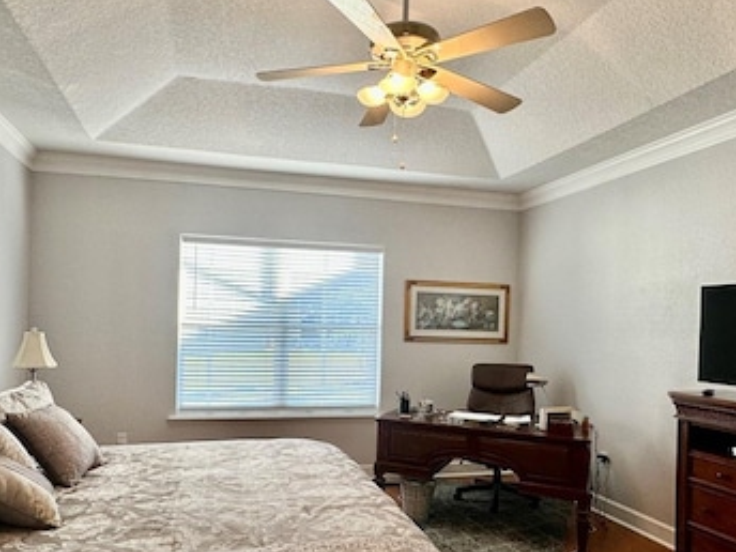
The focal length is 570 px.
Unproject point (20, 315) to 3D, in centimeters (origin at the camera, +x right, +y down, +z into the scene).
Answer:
(-253, 30, 402)

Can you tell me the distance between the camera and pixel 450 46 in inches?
85.3

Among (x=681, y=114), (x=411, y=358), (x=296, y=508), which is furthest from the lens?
(x=411, y=358)

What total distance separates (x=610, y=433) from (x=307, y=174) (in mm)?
3067

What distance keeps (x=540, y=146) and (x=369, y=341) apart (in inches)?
82.7

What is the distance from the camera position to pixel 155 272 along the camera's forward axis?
4.48m

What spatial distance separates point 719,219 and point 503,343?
2232mm

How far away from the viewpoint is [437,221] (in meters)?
5.25

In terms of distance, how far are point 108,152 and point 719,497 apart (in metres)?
4.42

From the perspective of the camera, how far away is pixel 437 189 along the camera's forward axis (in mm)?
5185

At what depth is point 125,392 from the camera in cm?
434

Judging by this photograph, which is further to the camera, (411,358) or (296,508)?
(411,358)

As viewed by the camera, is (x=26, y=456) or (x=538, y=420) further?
(x=538, y=420)

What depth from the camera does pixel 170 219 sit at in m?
4.53

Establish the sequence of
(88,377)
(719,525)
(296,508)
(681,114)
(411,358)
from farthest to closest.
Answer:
1. (411,358)
2. (88,377)
3. (681,114)
4. (719,525)
5. (296,508)

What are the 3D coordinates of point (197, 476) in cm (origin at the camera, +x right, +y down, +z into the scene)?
(-73, 86, 236)

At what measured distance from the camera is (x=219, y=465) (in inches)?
100.0

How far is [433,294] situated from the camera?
17.0 ft

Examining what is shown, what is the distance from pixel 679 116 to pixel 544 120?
2.59ft

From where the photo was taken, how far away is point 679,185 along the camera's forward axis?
383cm

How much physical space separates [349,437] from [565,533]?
1871mm

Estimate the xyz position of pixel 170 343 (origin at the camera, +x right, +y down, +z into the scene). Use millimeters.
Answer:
(-1590, 549, 4470)

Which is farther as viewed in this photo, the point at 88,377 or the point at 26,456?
the point at 88,377
